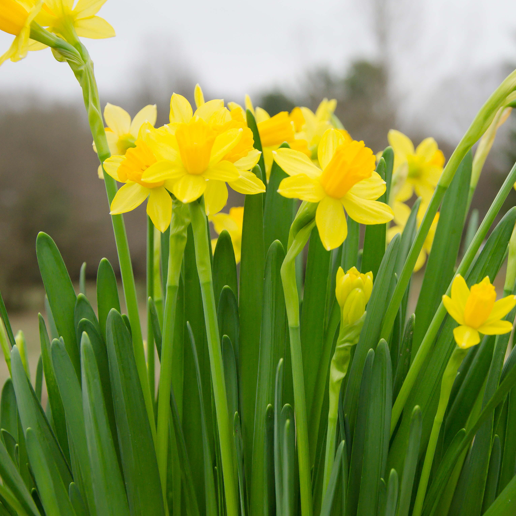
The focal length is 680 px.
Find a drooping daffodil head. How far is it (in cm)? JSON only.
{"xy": [203, 154], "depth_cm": 27.5}
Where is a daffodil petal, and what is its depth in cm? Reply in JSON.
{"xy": [331, 222], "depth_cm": 28.3}
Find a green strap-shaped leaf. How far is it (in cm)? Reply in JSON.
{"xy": [58, 294], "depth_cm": 34.7}
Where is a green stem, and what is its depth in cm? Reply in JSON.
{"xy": [103, 152], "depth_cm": 32.7}
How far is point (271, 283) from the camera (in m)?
0.334
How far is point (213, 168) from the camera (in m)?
0.281
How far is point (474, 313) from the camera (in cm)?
26.2
